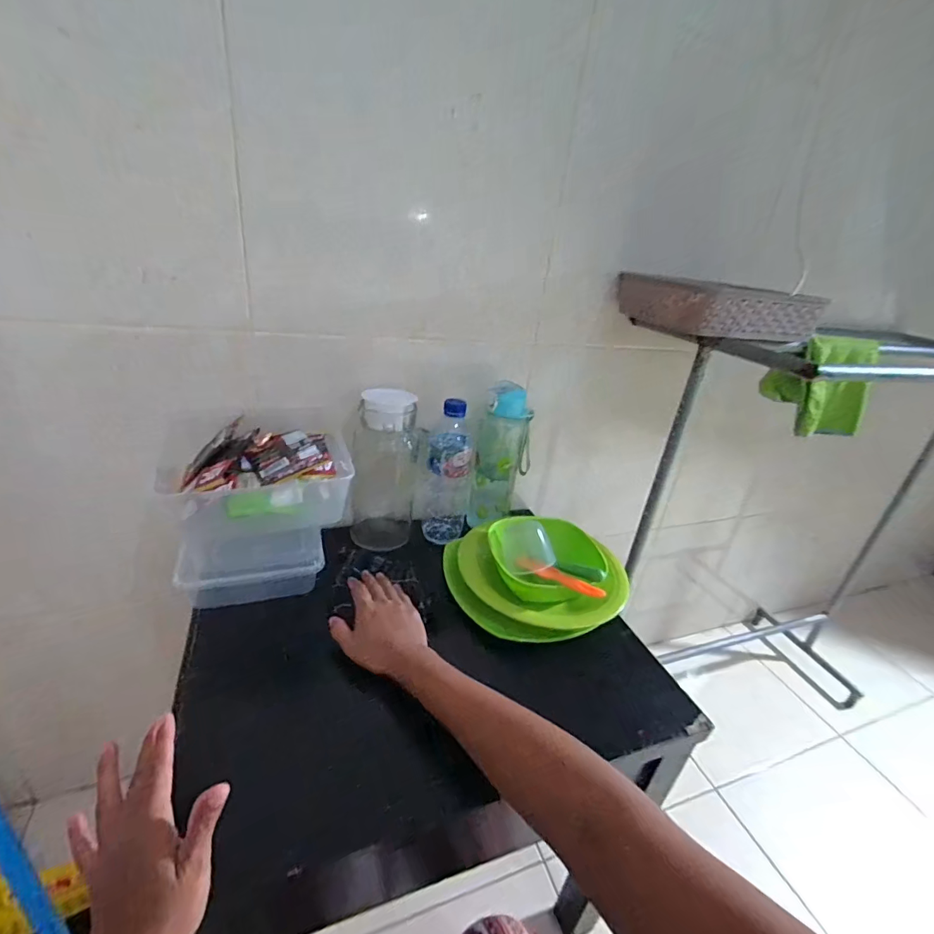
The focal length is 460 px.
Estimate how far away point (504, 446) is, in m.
0.676
